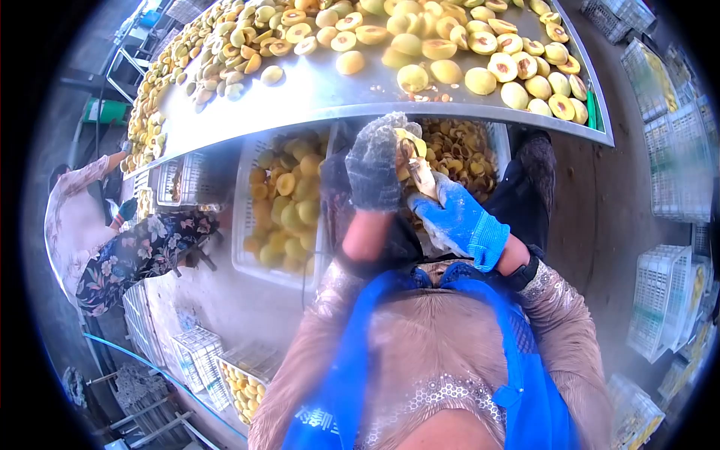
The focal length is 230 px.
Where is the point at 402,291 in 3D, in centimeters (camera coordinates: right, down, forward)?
(3.2, 8.8, 32.0)

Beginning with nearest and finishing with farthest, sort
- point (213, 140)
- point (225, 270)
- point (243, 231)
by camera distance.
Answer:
point (213, 140)
point (243, 231)
point (225, 270)

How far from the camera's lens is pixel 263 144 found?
73.1cm

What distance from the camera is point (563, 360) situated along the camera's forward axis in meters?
0.170

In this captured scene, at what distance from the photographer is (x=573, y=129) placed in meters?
0.296

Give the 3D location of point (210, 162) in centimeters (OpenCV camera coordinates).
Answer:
(-85.4, -33.8, 89.3)

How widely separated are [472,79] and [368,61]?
23.3 cm

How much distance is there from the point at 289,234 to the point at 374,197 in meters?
0.488

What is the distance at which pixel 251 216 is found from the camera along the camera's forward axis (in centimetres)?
73.0

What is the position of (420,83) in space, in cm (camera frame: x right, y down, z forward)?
(7.8, -28.5, 38.0)

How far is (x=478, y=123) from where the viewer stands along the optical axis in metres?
0.599

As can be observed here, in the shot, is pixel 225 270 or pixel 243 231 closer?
pixel 243 231

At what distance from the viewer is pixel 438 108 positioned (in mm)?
349

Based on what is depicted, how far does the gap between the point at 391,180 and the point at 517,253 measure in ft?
0.549

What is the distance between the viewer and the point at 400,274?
31.5cm

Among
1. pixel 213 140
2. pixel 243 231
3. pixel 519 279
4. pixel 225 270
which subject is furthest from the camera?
pixel 225 270

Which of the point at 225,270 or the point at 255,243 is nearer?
the point at 255,243

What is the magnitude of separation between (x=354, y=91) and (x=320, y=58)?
5.97 inches

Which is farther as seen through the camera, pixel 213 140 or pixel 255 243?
pixel 255 243

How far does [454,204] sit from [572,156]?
82.5 cm

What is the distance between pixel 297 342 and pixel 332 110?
0.397 m

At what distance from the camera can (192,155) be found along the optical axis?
0.805m

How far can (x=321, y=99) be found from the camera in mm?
447
